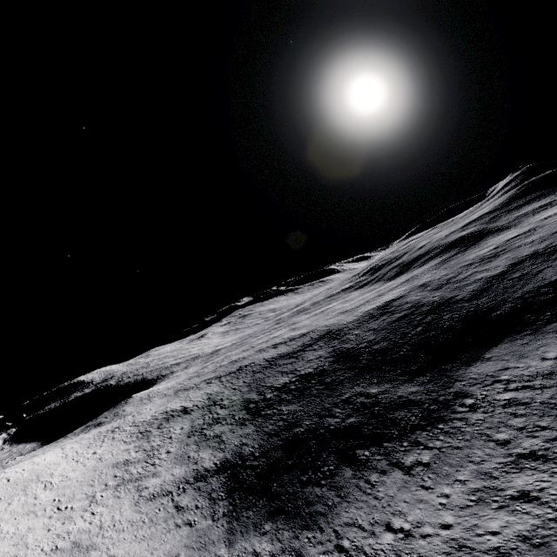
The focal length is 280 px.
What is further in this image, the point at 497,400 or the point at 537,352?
the point at 537,352

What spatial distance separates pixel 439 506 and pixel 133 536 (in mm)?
35254

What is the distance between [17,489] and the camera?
155 feet

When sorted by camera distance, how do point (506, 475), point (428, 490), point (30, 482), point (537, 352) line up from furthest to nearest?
point (30, 482) → point (537, 352) → point (428, 490) → point (506, 475)

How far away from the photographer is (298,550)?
83.2 ft

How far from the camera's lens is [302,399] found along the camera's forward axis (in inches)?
2000

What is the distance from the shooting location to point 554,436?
20906 mm

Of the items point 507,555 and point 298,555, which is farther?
point 298,555

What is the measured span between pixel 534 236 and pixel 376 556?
226 ft

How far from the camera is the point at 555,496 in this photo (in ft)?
56.8

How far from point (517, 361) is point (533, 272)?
22.6m

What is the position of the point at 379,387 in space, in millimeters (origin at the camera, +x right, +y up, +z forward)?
(15204, -16521, 42125)

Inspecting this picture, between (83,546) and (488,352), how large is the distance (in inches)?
2181

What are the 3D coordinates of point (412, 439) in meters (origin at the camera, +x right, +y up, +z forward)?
(14.32, -17.19, 29.66)

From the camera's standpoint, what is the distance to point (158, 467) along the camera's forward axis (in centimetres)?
4694

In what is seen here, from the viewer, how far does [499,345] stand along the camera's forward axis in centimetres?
3541

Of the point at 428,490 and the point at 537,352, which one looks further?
the point at 537,352

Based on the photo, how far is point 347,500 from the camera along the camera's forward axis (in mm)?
27297

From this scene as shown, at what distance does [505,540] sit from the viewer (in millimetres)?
16828

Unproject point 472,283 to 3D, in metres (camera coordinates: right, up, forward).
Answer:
(38.79, -0.96, 55.78)

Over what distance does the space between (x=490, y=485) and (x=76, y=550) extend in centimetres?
4523

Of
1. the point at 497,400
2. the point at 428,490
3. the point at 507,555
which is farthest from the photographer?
the point at 497,400

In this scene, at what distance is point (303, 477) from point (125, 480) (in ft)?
104
